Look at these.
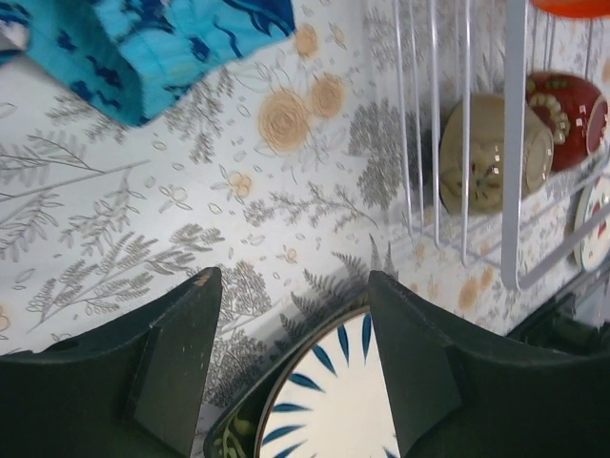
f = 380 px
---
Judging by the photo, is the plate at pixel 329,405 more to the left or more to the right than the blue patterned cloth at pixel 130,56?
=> right
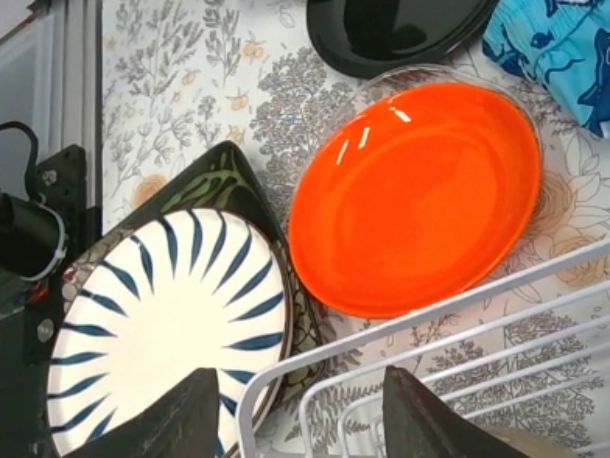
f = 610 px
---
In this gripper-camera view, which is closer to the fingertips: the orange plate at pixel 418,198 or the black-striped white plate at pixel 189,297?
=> the orange plate
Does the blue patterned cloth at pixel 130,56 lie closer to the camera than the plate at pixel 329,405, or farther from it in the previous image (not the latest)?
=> closer
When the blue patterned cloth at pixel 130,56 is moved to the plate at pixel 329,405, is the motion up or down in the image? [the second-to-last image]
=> down
